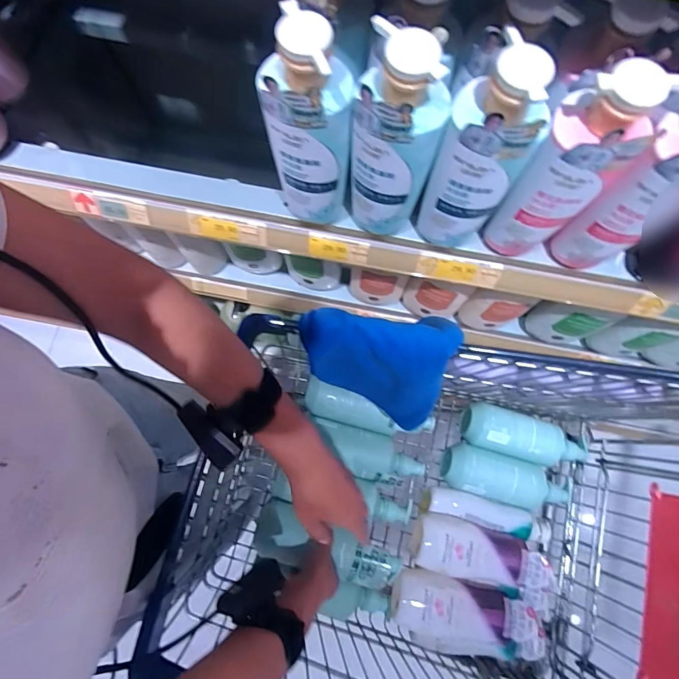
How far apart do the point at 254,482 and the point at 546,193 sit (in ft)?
2.073

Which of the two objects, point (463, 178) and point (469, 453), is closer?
point (463, 178)

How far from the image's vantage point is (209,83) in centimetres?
78.6

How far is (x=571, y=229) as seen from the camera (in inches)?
17.79

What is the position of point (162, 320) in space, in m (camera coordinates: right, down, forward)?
(-0.138, -0.015, 0.315)

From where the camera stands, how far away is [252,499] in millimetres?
728

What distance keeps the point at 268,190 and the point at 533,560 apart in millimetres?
705

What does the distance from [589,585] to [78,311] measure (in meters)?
0.845

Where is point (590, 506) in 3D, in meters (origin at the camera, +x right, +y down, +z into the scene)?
(0.451, 0.300, 0.726)

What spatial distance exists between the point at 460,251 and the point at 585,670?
70.1 centimetres

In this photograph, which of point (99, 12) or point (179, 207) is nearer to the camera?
point (179, 207)

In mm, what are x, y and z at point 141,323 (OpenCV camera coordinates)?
(-154, -12, 314)

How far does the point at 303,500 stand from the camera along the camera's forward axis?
1.273 feet

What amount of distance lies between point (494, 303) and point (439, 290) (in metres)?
0.091

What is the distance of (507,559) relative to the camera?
2.168ft

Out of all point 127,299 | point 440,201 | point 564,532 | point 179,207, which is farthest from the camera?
point 564,532

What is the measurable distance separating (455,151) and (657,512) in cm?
63.5

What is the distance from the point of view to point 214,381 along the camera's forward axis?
0.342 meters

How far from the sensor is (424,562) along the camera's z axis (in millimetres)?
629

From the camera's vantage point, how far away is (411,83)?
311 millimetres

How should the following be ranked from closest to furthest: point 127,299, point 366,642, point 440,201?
point 127,299
point 440,201
point 366,642

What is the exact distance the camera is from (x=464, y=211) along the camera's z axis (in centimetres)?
43.3

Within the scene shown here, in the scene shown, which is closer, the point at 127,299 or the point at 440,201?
the point at 127,299
